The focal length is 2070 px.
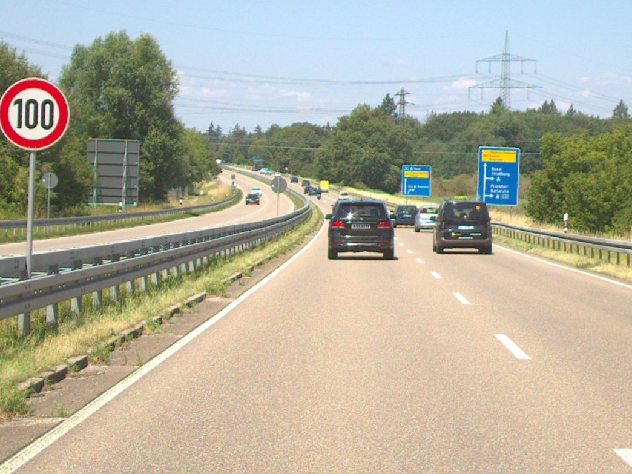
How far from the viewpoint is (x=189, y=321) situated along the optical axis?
26.9 meters

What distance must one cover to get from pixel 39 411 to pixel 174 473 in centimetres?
332

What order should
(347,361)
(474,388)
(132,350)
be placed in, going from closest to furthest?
(474,388) → (347,361) → (132,350)

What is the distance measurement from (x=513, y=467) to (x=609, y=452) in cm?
93

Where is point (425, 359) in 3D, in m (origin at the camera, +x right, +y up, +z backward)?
(1.09, -1.21, -20.68)

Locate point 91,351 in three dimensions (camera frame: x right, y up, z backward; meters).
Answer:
(-2.13, -1.07, -19.72)

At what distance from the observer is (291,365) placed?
20.0 metres

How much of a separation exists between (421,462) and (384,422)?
7.64 ft

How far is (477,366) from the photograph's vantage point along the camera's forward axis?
1977 cm

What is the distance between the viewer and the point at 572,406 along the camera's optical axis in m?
15.9

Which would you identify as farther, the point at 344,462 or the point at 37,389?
the point at 37,389

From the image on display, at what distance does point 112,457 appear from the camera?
41.3 ft

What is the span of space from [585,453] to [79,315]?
1273 centimetres

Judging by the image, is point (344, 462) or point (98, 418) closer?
point (344, 462)

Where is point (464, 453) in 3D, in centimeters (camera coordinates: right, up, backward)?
(92, -133, -1282)

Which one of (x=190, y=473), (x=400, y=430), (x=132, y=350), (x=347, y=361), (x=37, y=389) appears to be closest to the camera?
(x=190, y=473)

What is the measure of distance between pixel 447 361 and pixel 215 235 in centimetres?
2434

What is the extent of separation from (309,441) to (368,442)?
393mm

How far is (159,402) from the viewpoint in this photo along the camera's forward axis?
52.6ft

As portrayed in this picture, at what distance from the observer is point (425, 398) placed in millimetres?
16390

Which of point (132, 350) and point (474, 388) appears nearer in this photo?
point (474, 388)

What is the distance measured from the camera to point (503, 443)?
13.3 metres

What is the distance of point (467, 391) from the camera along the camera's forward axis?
17.0m
